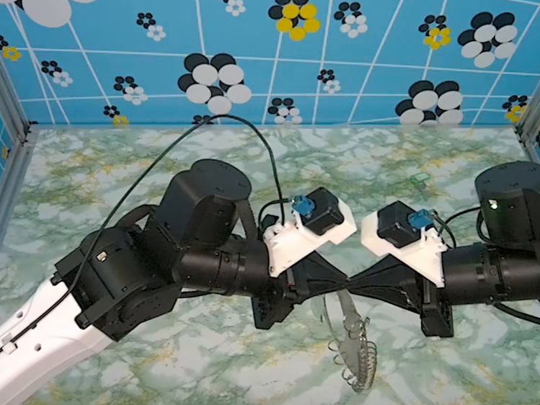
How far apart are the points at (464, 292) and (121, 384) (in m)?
0.590
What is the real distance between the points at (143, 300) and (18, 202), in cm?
77.9
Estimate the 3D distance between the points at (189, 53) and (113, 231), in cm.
72.1
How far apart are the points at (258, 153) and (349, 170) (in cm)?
20.1
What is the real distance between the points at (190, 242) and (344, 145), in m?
0.796
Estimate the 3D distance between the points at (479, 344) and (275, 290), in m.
0.582
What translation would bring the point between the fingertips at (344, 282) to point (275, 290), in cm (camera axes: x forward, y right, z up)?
-7.3, -7.9, 0.7
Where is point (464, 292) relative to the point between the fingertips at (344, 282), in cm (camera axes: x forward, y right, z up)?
-7.2, 9.8, 0.4
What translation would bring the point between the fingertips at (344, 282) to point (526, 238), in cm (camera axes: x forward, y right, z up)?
-11.7, 13.2, 6.0
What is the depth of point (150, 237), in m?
0.471
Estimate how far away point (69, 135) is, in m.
1.222
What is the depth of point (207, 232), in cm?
45.4
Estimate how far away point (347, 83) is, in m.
1.173
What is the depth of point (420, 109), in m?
1.227
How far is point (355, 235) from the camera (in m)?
0.486
